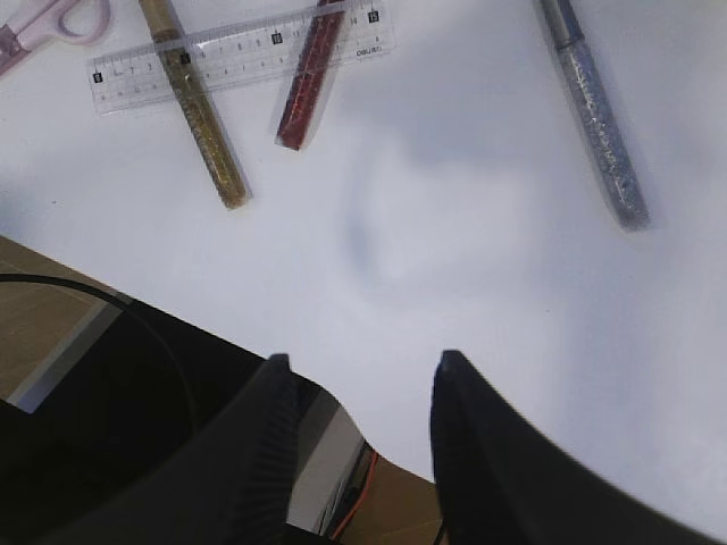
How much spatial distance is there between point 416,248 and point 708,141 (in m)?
0.153

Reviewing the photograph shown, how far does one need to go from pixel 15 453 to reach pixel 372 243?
381mm

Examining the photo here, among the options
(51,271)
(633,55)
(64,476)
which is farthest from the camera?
(51,271)

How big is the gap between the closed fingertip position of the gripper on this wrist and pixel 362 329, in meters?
0.199

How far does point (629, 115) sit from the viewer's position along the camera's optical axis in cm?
28.0

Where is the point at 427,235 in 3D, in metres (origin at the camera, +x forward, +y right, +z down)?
(0.305, 0.034, -0.008)

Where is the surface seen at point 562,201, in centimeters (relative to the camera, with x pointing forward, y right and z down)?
(29.1, 10.2, -2.6)

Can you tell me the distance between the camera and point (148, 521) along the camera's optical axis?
0.063 m

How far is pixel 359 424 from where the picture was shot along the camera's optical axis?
329 mm

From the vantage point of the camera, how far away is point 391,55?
0.958ft

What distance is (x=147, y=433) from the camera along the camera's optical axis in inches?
20.49

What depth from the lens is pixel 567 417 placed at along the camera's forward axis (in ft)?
1.015

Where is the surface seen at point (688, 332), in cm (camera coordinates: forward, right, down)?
(29.2, 16.8, 4.2)

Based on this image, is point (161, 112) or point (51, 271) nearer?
point (161, 112)

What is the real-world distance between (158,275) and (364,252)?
124 millimetres

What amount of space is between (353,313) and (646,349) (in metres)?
0.158

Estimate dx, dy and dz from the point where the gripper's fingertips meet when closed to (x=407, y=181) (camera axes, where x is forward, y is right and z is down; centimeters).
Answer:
(18.1, 2.3, -6.3)

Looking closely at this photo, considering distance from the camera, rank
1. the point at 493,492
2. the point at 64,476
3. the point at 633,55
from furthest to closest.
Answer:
the point at 64,476 → the point at 633,55 → the point at 493,492

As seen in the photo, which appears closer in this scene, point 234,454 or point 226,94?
point 234,454

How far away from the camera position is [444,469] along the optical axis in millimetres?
106

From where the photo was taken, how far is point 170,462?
0.076 m

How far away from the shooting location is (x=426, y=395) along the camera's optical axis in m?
0.320

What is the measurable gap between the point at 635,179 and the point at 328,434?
2.111 ft

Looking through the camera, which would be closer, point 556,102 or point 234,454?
point 234,454

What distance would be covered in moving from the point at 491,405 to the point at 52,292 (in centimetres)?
135.7

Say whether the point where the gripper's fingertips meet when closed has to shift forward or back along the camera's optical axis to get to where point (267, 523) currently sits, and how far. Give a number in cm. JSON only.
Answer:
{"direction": "back", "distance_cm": 3.1}

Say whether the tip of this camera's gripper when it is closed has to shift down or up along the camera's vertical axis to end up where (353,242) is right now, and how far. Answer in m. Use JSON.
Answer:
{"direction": "up", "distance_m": 0.030}
